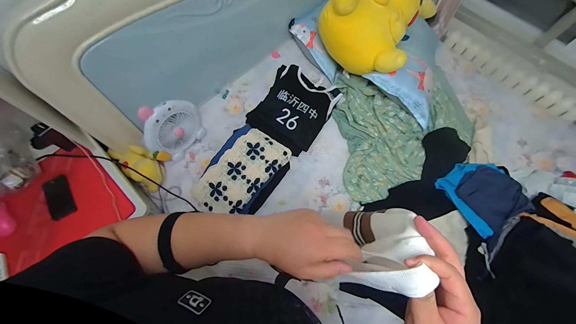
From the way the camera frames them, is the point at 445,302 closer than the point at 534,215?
Yes

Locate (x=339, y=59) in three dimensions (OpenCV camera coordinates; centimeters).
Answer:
(26.2, -52.0, 126.3)

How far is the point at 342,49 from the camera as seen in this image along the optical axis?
3.960 feet

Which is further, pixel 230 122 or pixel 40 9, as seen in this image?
pixel 230 122

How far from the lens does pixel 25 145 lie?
89.2 centimetres

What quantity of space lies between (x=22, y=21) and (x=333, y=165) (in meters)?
1.152

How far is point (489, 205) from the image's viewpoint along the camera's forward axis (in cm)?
105.6

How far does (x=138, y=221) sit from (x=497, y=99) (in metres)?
1.854

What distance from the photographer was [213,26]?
1147 millimetres

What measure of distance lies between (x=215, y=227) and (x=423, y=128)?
1.223 meters

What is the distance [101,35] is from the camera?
799 mm

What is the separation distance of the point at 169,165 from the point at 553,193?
176.0 cm

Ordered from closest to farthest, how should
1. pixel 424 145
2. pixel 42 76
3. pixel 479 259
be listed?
pixel 42 76 → pixel 479 259 → pixel 424 145

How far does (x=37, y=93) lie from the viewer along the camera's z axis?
842mm

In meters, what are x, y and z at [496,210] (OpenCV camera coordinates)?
(0.882, 0.205, 1.048)

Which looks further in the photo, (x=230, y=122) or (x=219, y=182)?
(x=230, y=122)

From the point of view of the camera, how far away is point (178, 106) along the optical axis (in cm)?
104.1

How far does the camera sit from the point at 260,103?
1299 mm

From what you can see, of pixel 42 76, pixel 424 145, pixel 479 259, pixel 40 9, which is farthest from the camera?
pixel 424 145

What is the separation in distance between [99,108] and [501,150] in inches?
76.89

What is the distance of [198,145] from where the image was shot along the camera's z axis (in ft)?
3.970

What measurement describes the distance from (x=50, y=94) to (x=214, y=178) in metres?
0.629

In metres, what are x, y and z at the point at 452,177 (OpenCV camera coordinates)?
(0.746, 0.071, 1.129)
